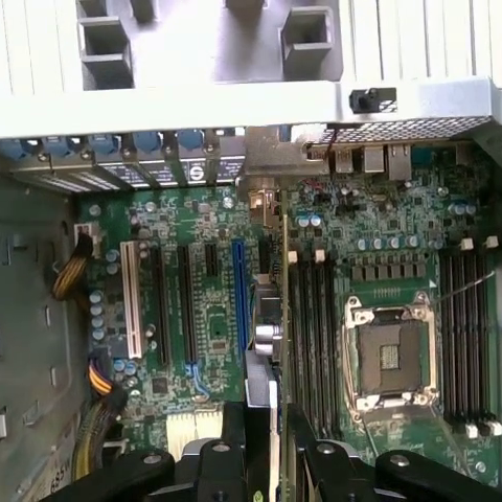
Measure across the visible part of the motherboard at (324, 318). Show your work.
Actual span ≈ 31.7 cm
Edges: (90, 324), (495, 315)
Span in pixels = √((495 - 90)² + (324 - 315)²) = 405 px
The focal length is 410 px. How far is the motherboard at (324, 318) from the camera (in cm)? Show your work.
Depth = focal length × actual span / span in pixels = 410 × 31.7 / 405 = 32.1 cm
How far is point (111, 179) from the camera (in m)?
0.249
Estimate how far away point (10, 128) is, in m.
0.156
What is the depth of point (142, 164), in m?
0.209
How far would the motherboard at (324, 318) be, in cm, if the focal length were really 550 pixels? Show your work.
Depth = focal length × actual span / span in pixels = 550 × 31.7 / 405 = 43.0 cm
